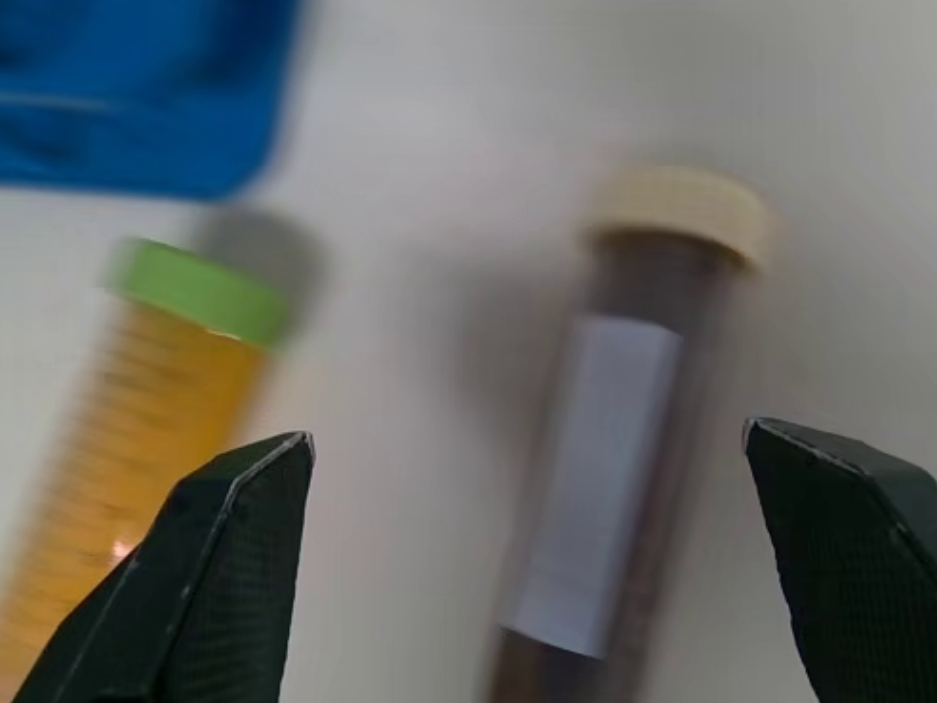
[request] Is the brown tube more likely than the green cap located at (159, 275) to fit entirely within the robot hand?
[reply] no
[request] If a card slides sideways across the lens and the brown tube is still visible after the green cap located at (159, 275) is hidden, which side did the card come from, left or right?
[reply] left
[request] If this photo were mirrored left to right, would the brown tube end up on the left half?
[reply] yes
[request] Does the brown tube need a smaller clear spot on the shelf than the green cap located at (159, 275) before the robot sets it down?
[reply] no
